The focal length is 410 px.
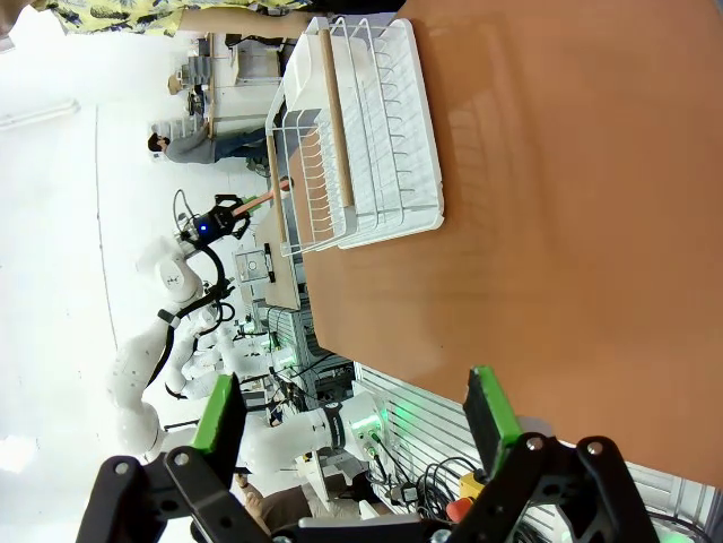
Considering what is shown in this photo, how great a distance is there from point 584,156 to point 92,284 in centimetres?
372.4

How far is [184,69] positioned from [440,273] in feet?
11.388

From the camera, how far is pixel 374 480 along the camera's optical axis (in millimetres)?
1171

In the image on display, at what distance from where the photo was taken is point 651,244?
27.0 centimetres

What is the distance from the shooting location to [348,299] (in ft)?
3.238

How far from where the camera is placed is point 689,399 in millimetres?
241

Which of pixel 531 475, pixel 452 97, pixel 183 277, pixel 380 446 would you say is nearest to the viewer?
pixel 531 475

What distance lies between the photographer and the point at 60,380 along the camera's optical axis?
284.4 centimetres

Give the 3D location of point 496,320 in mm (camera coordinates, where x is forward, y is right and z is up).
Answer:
(478, 163, -50)

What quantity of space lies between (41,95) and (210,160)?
1863mm

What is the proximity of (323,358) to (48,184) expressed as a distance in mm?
3017

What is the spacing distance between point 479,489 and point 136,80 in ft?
13.156

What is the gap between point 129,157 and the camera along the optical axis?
3185mm

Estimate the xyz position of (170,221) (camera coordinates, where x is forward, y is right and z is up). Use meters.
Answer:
(3.360, -1.718, 0.521)

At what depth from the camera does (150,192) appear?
328.2cm

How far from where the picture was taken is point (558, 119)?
1.110ft

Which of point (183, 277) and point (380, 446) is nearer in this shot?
point (183, 277)

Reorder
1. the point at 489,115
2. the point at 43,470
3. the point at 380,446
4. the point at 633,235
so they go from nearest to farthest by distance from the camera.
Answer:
the point at 633,235 < the point at 489,115 < the point at 380,446 < the point at 43,470

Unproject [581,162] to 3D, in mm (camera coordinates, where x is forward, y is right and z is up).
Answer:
(325, 199, 106)

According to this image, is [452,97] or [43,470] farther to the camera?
[43,470]

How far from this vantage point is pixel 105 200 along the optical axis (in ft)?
10.139

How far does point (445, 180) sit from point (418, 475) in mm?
727

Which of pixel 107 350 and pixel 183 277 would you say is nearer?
pixel 183 277
